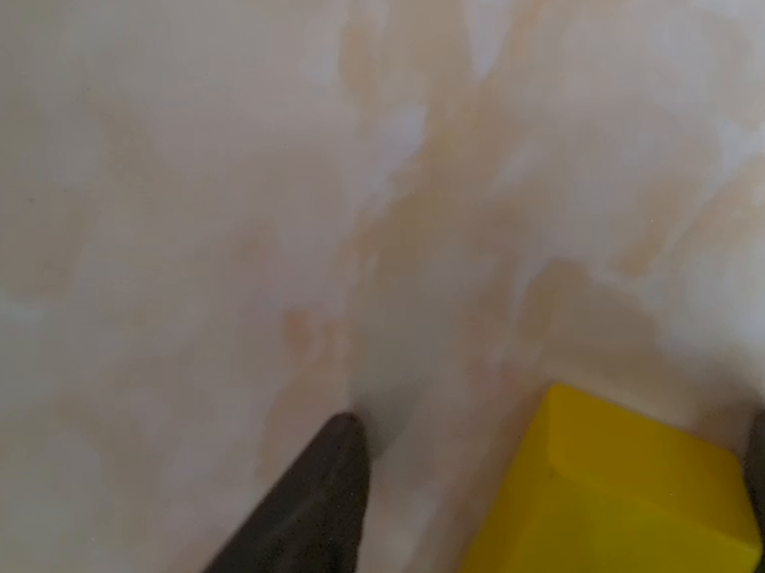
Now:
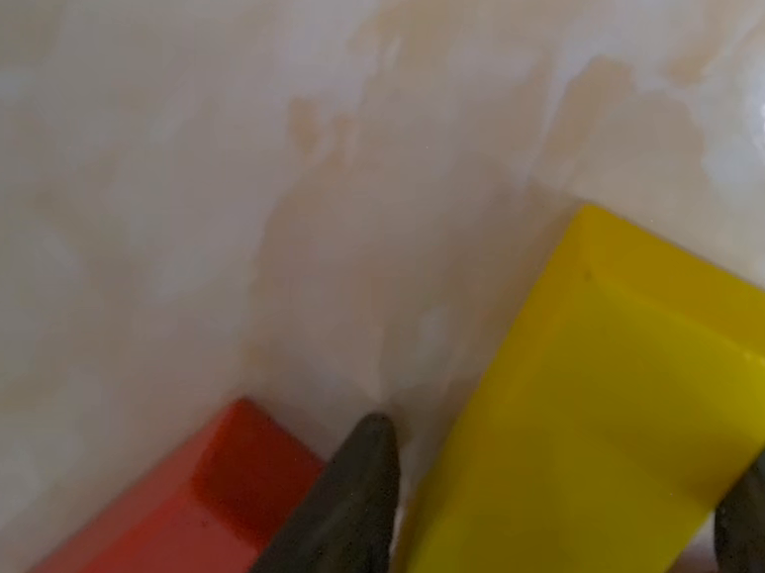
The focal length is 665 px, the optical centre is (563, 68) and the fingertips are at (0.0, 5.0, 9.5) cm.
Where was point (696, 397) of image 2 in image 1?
[660, 572]
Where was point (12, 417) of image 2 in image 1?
out of view
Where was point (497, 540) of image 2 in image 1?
out of view
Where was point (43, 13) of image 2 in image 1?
[59, 253]
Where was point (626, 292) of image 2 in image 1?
[588, 485]
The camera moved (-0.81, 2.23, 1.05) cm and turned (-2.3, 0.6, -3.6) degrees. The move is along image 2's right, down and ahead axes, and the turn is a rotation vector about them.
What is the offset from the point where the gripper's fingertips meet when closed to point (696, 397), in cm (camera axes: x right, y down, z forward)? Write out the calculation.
Same point in image 1: (660, 572)
Lens distortion: small, but non-square pixels can throw off triangulation
Depth by eye ≈ 7.9 cm
Right of the camera ≈ 1.6 cm
Down from the camera ≈ 3.7 cm
From the fingertips = (right, down, depth) - fingertips = (1.6, 3.7, 7.9) - (0.0, 5.0, 9.5) = (1.6, -1.3, -1.6) cm
Between the fingers? no
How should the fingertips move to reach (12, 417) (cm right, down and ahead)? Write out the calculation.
Same point in image 1: out of view, so can't triangulate
Depth by eye ≈ 10.1 cm
Right of the camera ≈ -8.4 cm
Down from the camera ≈ 5.0 cm
From the fingertips = (right, down, depth) - fingertips = (-8.4, 5.0, 10.1) - (0.0, 5.0, 9.5) = (-8.4, 0.0, 0.6) cm
Between the fingers? no
